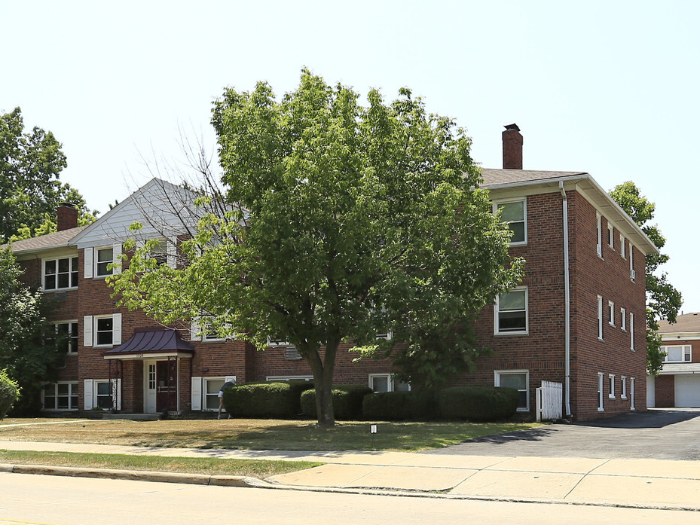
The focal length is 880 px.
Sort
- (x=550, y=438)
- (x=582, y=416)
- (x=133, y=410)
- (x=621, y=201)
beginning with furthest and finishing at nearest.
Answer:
(x=621, y=201), (x=133, y=410), (x=582, y=416), (x=550, y=438)

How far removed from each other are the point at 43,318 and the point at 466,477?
29.7m

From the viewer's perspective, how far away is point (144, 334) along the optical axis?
35.4 m

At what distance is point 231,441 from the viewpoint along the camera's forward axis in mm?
19158

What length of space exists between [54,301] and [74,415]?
18.4 ft

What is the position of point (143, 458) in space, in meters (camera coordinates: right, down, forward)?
(-3.65, 3.47, 15.39)

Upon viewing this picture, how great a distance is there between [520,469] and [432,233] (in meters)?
10.1

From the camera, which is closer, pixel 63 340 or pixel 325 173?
pixel 325 173

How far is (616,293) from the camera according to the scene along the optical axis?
34083mm

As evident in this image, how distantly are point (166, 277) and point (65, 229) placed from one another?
23193 millimetres

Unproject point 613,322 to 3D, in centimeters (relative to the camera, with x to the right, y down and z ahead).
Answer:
(991, 224, 3329)

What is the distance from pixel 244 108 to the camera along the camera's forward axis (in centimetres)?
2139

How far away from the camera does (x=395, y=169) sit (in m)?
22.6

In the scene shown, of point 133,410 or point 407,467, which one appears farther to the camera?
point 133,410

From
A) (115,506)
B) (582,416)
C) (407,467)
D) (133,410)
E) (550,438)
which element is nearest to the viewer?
(115,506)

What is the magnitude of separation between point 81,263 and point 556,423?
21486 mm

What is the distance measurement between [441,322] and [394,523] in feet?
54.7

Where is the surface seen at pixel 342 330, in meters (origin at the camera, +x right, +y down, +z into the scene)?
(-0.19, 1.69, 21.77)

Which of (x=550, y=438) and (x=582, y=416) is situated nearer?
(x=550, y=438)

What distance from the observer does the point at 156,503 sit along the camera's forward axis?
34.9ft

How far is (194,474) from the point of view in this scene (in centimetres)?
1350

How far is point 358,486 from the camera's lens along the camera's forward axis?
12.3m

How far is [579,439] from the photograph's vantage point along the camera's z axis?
756 inches
